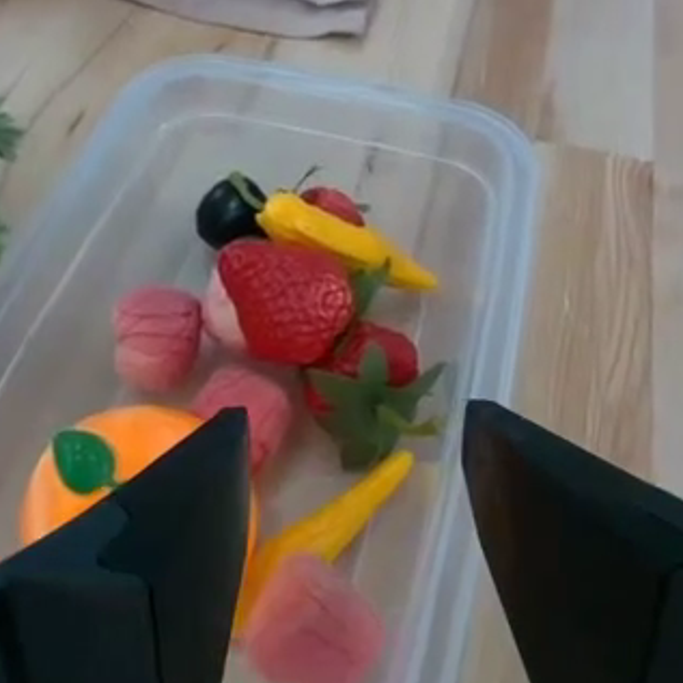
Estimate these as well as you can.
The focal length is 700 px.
Q1. Is the red strawberry seen at (289, 291)'s width bigger than 4.6 cm? Answer in JSON.
A1. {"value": false}

Q2. Grasp planning: width of the small pink bumpy toy fruit seen at (160, 309), in cm? Answer in JSON.
A2. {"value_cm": 2.3}

Q3. In this picture, how far from the camera is the small pink bumpy toy fruit seen at (160, 309), in cm? Answer in JSON.
A3. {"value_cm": 19.6}

Q4. How much jaw opening does the green leaf seen at (82, 455) require, in cm? Answer in JSON.
A4. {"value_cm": 1.3}

